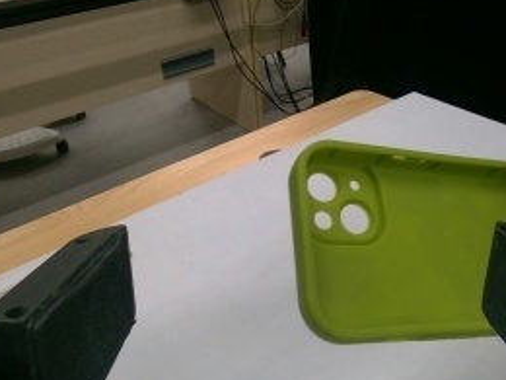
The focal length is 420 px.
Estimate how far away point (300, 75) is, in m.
2.020
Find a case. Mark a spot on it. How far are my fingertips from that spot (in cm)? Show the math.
Where the fingertips would meet: at (304, 244), depth ≈ 11.2 cm
Case: at (436, 250), depth ≈ 17.0 cm
Ahead = object depth - fingertip depth = 17.0 - 11.2 = 5.8 cm
Right of the fingertips ≈ 5.9 cm
Down from the fingertips ≈ 0.6 cm
Straight-line distance = √(ahead² + right² + down²) = √(5.8² + 5.9² + 0.6²) = 8.3 cm
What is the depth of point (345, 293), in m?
0.150
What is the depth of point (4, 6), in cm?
87.1
